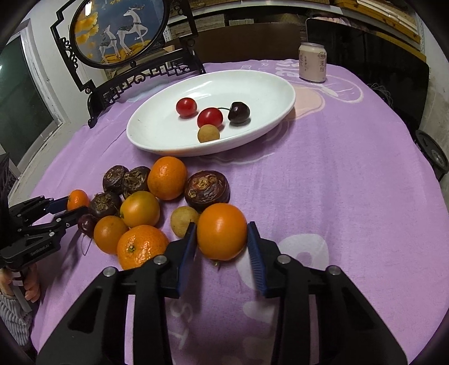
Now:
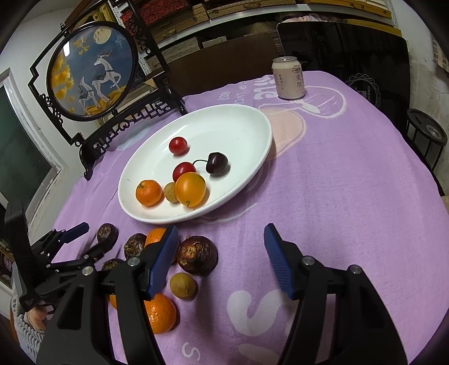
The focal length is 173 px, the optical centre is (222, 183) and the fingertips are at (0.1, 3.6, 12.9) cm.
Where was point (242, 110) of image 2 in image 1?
[265, 76]
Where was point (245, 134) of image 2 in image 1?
[266, 97]
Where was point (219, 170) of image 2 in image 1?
[240, 119]
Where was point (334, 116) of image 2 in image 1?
[351, 102]
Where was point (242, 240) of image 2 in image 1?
[258, 183]
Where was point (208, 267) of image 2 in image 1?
[220, 200]
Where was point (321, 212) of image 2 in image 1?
[338, 170]
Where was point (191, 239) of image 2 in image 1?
[204, 172]
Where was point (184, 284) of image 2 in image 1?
[189, 218]
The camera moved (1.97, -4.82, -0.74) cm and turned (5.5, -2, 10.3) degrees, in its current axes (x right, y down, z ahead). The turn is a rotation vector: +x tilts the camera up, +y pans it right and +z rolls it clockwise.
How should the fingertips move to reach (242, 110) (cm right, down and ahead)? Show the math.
Match in image 1: (265, 76)
Lens distortion: too large to triangulate
Depth by eye ≈ 28.1 cm
Right of the camera ≈ 3.4 cm
Down from the camera ≈ -12.7 cm
From the fingertips = (right, down, depth) − fingertips = (3.4, -12.7, 28.1) − (0.1, 3.6, 12.9) = (3.3, -16.3, 15.2) cm
Between the fingers? no
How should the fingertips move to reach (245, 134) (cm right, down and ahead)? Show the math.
Match in image 1: (266, 97)
Lens distortion: too large to triangulate
Depth by eye ≈ 26.6 cm
Right of the camera ≈ 3.7 cm
Down from the camera ≈ -7.7 cm
From the fingertips = (right, down, depth) − fingertips = (3.7, -7.7, 26.6) − (0.1, 3.6, 12.9) = (3.6, -11.3, 13.7) cm
Between the fingers? no
